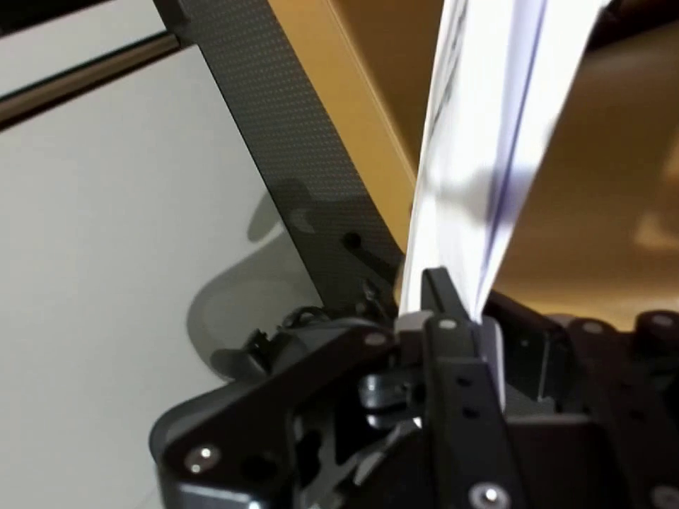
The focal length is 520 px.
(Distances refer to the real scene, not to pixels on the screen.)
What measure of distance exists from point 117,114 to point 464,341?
5.982ft

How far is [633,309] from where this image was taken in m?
0.45

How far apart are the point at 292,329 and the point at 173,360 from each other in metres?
0.58

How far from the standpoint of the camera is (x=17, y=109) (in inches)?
60.29

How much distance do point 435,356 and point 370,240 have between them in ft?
5.98

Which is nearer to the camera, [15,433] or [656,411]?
[656,411]

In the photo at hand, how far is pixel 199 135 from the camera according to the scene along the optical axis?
6.323 feet

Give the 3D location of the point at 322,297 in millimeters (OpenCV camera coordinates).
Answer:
(-79, 201, 2408)

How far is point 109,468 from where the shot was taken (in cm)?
166.5

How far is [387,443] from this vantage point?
4.74 inches

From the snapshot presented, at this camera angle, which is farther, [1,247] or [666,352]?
[1,247]

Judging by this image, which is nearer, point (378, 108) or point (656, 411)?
point (656, 411)

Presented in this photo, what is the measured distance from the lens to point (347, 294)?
223.7 cm

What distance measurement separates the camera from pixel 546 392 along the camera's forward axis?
3.89 inches

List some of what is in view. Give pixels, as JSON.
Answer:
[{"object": "bag", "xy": [485, 141]}]

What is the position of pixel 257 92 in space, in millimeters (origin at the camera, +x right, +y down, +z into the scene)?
(-291, -577, 1862)

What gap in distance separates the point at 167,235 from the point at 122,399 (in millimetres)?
556

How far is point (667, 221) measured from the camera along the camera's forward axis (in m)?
0.45
